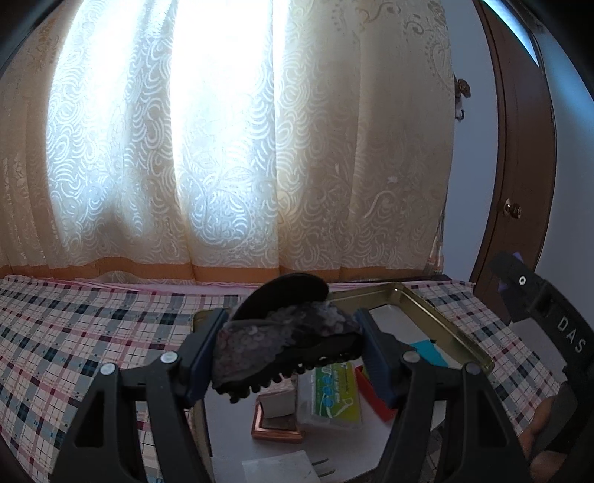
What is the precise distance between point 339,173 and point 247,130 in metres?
0.142

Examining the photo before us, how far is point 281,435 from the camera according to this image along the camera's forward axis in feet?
0.443

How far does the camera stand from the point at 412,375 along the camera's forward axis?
62 mm

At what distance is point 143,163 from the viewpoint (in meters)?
0.247

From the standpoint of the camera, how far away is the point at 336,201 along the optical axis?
0.331 m

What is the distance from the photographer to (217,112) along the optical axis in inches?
9.49

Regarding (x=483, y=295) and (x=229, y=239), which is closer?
(x=229, y=239)

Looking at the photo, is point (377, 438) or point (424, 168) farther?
point (424, 168)

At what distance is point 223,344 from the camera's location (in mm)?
85

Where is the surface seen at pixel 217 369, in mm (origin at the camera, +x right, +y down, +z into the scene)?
(-29, 47, 80)

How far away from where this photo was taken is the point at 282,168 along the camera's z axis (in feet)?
1.032

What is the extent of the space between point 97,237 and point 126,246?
0.072 meters

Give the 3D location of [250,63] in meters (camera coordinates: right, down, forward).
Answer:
(-0.052, -0.249, 0.215)

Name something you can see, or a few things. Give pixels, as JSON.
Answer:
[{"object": "white plug adapter", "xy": [281, 468]}]

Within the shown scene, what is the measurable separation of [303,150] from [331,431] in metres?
0.333

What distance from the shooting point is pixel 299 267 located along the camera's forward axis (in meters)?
0.379

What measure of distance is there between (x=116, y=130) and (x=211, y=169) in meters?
0.187

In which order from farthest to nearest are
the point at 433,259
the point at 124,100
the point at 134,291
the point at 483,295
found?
the point at 483,295
the point at 433,259
the point at 134,291
the point at 124,100
